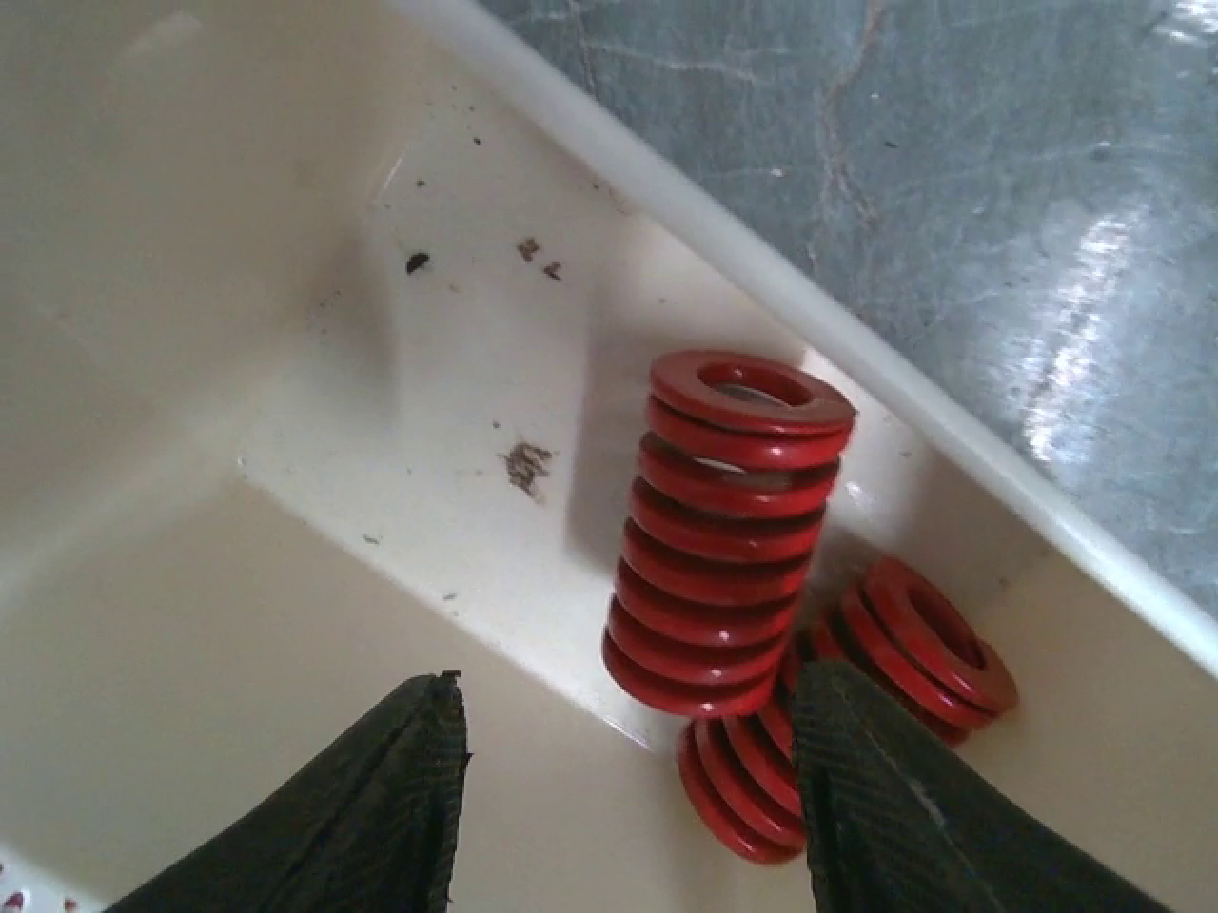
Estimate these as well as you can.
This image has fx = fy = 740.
Q1. How wide does the hand have to open to take the large red spring at pixel x=746, y=438?
A1. I'd say 1.0 inches.

Q2. Please compute the straight-line distance between the smaller red spring at pixel x=895, y=626 and the large red spring at pixel x=746, y=438.
A2. About 1.6 inches apart.

Q3. Can you estimate how long the large red spring at pixel x=746, y=438 is?
A3. I'd put the large red spring at pixel x=746, y=438 at 2.2 inches.

